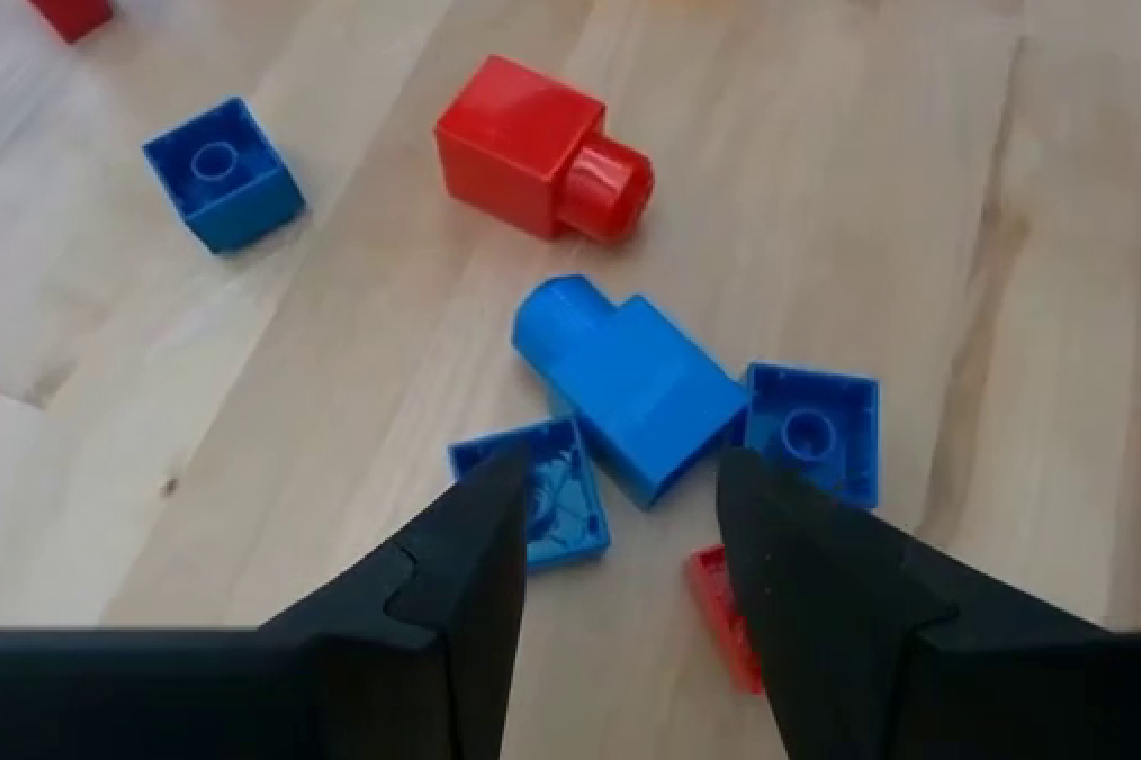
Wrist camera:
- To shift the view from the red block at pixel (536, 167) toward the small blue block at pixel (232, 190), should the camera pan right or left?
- left
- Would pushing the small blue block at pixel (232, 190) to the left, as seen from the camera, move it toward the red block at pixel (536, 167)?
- no
